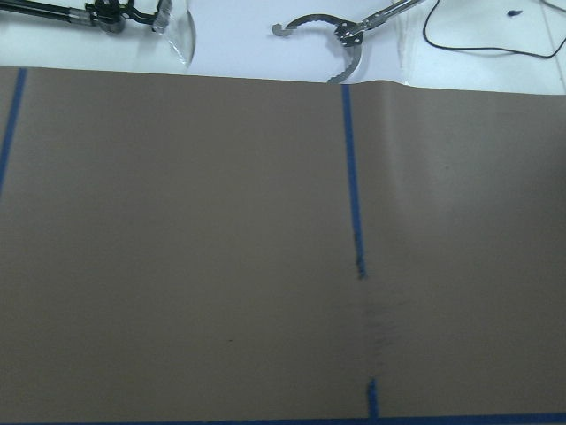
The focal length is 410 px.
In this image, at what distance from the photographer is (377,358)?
1.411 feet

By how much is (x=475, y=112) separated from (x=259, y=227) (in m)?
0.323

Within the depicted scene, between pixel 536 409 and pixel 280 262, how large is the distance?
0.307 m

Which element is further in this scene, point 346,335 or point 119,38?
point 119,38

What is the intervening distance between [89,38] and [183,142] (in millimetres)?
271

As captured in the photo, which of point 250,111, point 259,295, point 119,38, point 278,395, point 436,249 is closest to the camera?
point 278,395

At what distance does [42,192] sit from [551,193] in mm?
604

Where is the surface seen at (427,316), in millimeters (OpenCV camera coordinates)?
(157, 110, 448)

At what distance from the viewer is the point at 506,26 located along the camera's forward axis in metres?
0.725

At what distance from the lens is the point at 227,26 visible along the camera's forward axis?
635 millimetres

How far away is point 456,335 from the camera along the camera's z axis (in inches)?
17.47

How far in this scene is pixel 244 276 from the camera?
0.447 m

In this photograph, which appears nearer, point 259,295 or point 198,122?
point 259,295

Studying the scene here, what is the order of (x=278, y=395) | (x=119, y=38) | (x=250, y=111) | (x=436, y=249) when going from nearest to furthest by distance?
1. (x=278, y=395)
2. (x=436, y=249)
3. (x=250, y=111)
4. (x=119, y=38)

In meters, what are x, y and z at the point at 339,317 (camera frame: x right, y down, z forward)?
(0.060, 0.110, 0.440)

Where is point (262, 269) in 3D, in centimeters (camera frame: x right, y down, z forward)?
(-2.3, 6.0, 45.0)

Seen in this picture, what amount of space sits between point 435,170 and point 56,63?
21.61 inches

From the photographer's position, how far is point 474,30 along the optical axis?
71.6 centimetres

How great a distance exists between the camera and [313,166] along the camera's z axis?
1.623ft

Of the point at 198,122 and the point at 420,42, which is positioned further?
the point at 420,42

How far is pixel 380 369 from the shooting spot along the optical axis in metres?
0.426

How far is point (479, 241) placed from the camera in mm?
481

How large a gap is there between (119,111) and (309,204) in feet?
0.838
